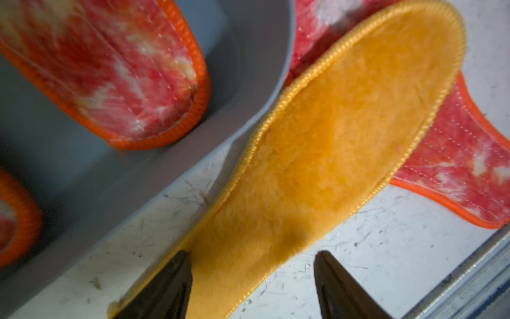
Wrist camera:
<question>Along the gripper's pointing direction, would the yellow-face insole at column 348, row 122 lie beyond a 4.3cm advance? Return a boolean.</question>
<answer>False</answer>
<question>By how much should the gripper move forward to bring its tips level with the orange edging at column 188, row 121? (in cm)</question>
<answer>1.4cm.</answer>
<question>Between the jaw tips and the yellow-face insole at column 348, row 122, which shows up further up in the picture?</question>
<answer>The yellow-face insole at column 348, row 122.</answer>
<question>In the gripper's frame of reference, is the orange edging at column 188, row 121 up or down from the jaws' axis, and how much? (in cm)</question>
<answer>Up by 6.7cm.</answer>
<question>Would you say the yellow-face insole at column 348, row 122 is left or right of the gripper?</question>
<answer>Right.</answer>
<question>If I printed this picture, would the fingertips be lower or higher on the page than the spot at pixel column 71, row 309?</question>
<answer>Higher.</answer>
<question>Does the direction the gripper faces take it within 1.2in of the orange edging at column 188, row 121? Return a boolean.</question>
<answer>False</answer>
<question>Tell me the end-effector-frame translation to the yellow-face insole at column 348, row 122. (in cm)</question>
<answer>Right by 4.5cm, up by 6.4cm, forward by 2.2cm.</answer>
